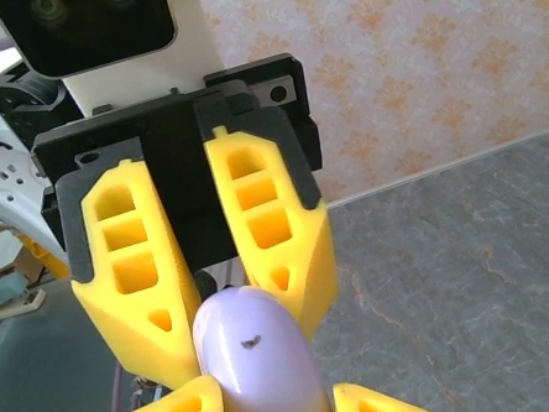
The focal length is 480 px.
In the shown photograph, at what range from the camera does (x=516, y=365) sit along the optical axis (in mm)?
415

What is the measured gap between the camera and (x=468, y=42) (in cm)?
65.6

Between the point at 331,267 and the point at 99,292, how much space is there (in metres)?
0.058

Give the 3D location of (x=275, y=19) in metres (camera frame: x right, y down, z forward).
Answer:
(0.001, -0.244, 0.642)

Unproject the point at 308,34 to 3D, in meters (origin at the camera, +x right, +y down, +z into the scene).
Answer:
(0.046, -0.229, 0.653)

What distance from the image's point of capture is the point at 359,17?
640 millimetres

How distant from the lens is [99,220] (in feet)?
0.428

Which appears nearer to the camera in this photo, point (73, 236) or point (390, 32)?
point (73, 236)

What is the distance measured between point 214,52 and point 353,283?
1.467ft

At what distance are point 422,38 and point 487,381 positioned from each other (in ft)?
1.474

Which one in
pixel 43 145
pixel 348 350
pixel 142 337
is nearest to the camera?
pixel 142 337

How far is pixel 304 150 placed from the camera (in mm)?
182

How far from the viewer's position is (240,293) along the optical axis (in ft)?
0.326

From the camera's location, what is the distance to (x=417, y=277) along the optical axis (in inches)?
21.29

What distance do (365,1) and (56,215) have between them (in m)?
0.564

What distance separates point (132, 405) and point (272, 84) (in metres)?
0.486

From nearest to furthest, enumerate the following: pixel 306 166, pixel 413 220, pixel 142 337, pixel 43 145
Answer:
pixel 142 337 → pixel 306 166 → pixel 43 145 → pixel 413 220

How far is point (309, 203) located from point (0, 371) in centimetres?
76.6

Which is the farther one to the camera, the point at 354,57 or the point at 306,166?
the point at 354,57

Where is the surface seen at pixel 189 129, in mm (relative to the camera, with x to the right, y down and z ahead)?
(-28, -26, 164)

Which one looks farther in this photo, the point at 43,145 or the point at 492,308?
the point at 492,308

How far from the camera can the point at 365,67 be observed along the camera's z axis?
67.8 centimetres

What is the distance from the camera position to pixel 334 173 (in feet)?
2.550
